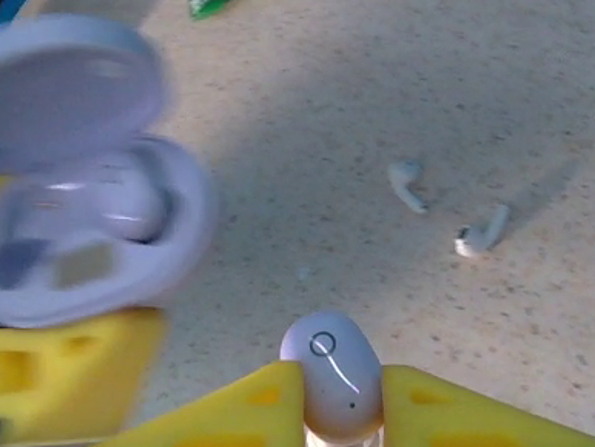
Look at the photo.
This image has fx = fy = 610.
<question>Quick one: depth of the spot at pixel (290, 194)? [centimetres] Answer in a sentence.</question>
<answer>The estimated depth of the spot at pixel (290, 194) from the camera is 35.4 cm.</answer>
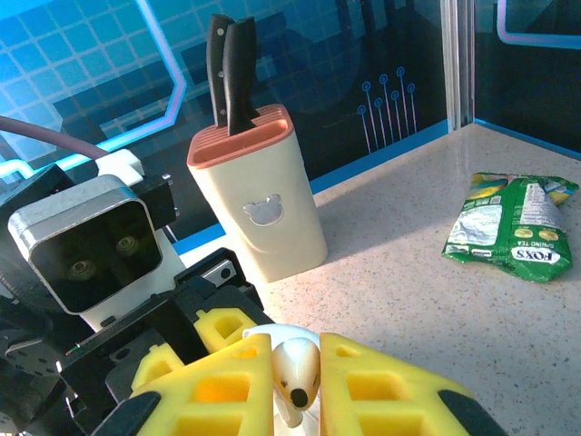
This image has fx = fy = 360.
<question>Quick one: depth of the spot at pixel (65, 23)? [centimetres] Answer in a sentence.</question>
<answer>The estimated depth of the spot at pixel (65, 23) from the camera is 48.3 cm.</answer>
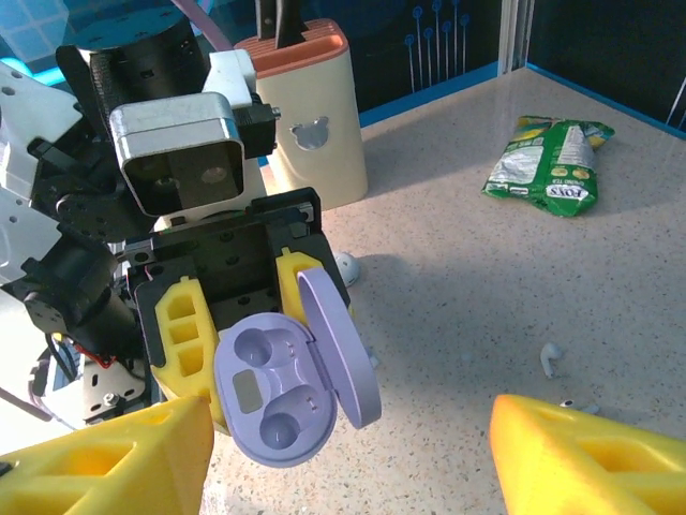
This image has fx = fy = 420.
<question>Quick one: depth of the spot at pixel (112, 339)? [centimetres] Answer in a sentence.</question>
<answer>The estimated depth of the spot at pixel (112, 339) from the camera is 43.8 cm.</answer>
